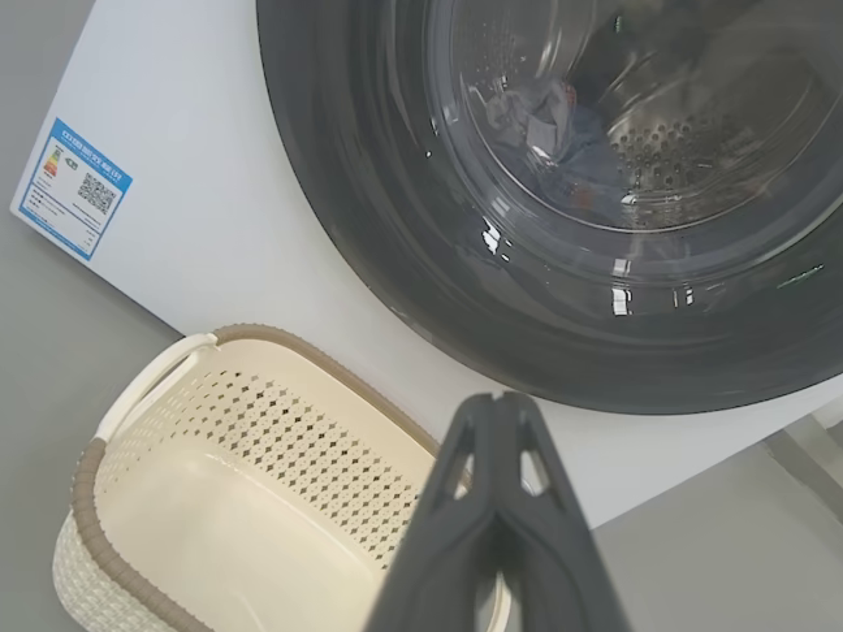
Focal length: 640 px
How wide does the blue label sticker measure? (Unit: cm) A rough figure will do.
Looks like 7 cm.
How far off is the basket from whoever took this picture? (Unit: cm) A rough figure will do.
About 56 cm from the camera.
